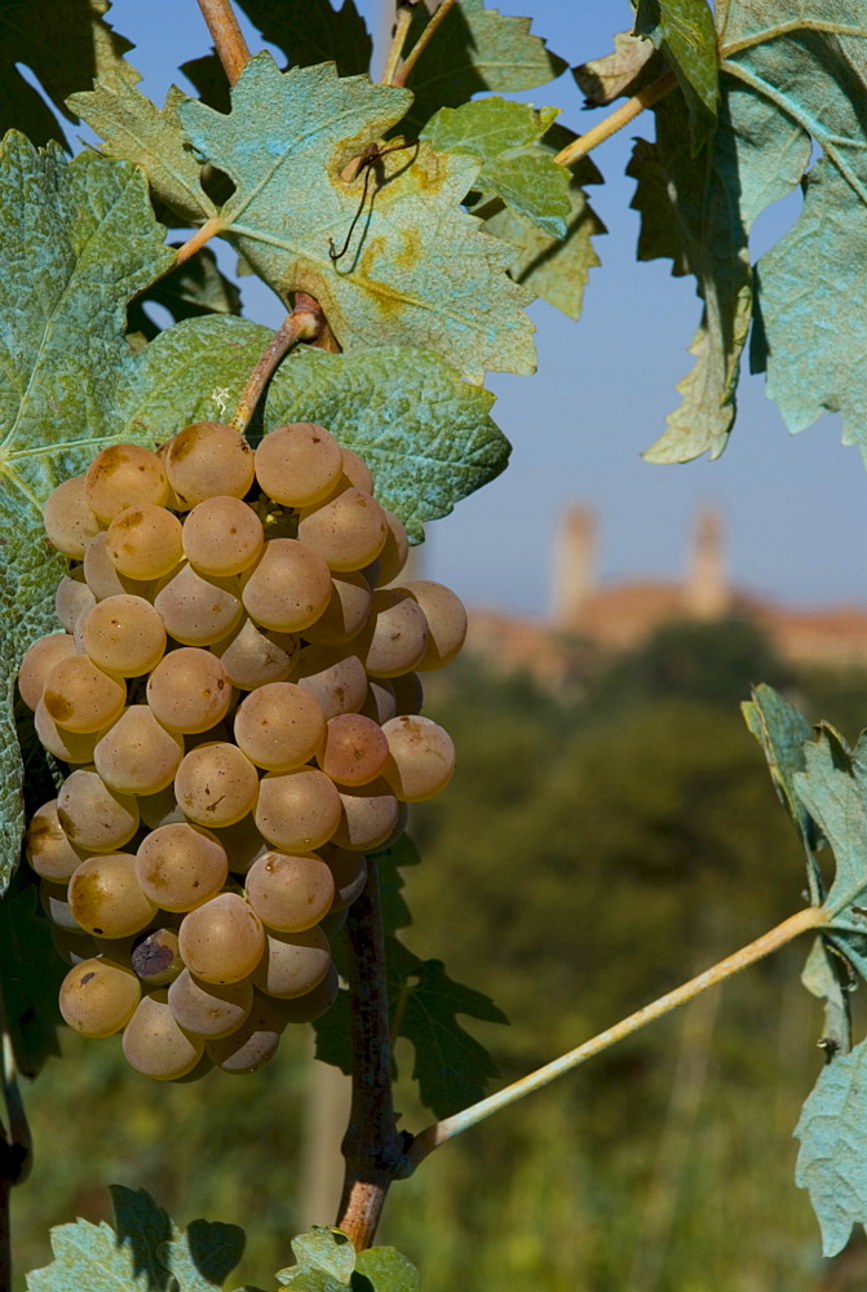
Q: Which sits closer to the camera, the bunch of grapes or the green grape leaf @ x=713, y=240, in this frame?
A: The bunch of grapes
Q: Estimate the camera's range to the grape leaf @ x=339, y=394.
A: 40.1 centimeters
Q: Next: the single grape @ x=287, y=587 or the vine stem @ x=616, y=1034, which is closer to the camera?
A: The single grape
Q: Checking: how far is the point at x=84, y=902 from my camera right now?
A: 37.7 centimeters
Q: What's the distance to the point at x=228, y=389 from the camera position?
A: 40.0 centimeters
